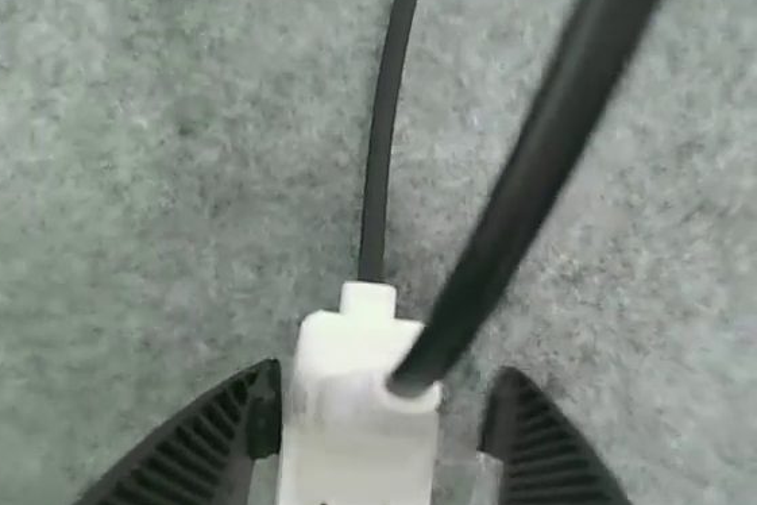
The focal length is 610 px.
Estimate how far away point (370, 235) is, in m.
0.139
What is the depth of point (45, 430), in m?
0.141
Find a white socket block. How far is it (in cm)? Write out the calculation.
Pixel: (359, 444)
Edges: (283, 421), (436, 434)
Apparent size = sqrt((436 - 283)^2 + (434 - 421)^2) = 154 px
Physical size: about 3.1 cm
Depth = focal length * physical size / apparent size = 610 * 3.1 / 154 = 12.3 cm
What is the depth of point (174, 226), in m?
0.146
